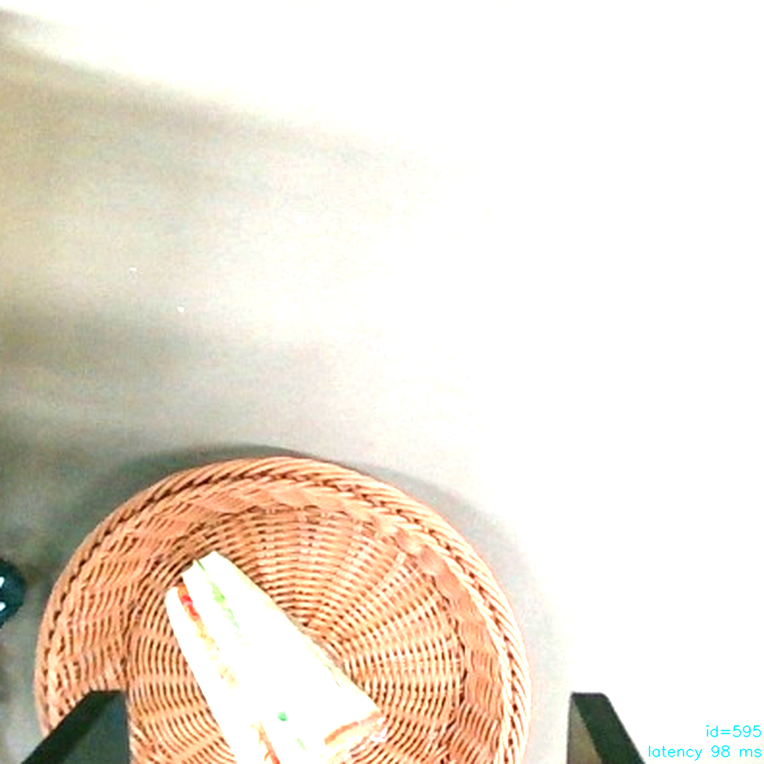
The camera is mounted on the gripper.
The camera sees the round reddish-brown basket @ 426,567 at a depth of 46 cm.
